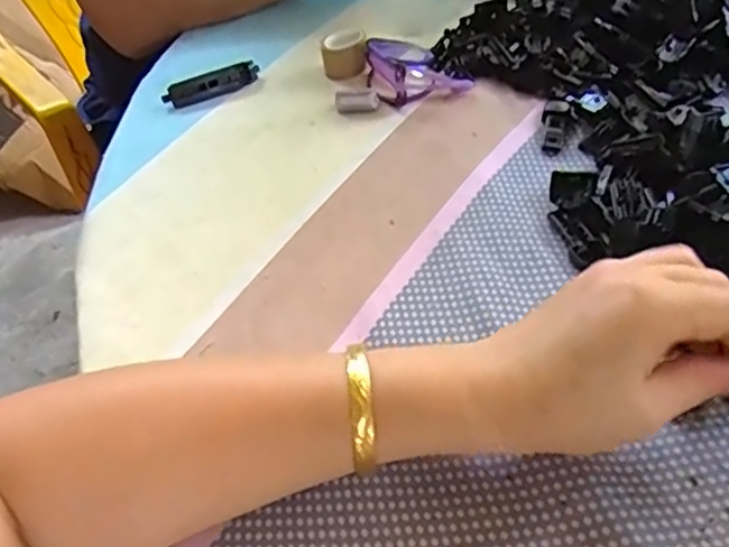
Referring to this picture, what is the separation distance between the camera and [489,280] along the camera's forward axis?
381 millimetres

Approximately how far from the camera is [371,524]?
0.295m

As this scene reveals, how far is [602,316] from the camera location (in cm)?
25.2

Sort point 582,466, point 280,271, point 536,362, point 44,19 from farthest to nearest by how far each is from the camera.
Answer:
point 44,19 → point 280,271 → point 582,466 → point 536,362

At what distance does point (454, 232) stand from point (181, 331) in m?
0.165

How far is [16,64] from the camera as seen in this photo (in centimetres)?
114.0

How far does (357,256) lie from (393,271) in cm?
2.5

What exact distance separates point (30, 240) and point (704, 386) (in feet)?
6.078

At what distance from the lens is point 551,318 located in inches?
10.51

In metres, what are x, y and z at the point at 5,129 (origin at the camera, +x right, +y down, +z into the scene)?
(-0.951, -0.381, 1.849)

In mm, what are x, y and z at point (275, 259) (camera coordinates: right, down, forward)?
(-52, -8, 410)

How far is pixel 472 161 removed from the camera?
449 millimetres

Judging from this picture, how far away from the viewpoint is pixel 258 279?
0.401m

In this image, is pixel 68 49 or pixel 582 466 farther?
pixel 68 49

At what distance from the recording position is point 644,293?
0.821 ft

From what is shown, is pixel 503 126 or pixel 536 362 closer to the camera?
pixel 536 362

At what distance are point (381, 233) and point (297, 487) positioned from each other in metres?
0.171

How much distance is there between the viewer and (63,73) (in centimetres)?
193.0

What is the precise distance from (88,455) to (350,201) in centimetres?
23.1

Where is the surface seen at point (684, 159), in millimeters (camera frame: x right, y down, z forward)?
(180, -64, 393)

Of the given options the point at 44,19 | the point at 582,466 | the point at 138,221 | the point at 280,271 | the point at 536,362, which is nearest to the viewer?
the point at 536,362

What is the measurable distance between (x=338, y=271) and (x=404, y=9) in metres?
0.326

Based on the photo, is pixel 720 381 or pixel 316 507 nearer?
pixel 720 381
